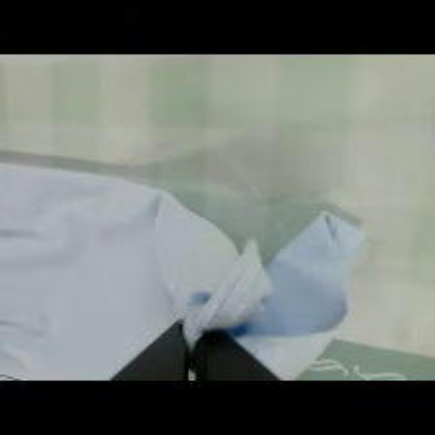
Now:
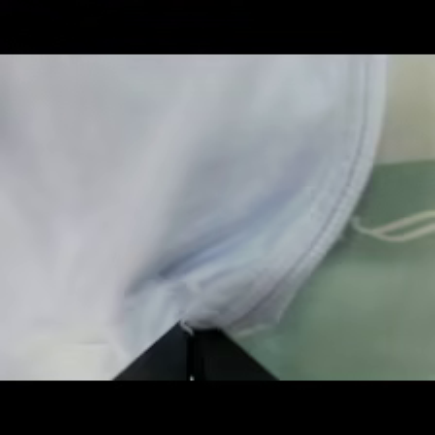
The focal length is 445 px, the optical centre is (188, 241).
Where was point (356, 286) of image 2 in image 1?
out of view
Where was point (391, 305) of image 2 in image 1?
out of view
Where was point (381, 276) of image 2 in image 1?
out of view
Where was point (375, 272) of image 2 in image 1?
out of view
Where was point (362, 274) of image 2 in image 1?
out of view
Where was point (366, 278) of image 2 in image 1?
out of view
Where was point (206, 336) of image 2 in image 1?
on the gripper
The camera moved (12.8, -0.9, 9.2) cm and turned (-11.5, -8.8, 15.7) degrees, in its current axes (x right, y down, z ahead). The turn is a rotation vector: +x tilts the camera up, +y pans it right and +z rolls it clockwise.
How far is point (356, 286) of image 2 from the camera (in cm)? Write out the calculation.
Same point in image 1: out of view, so can't triangulate
Depth by eye ≈ 15.7 cm
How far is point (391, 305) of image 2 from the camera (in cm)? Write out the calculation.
Same point in image 1: out of view, so can't triangulate
Depth by eye ≈ 15.4 cm
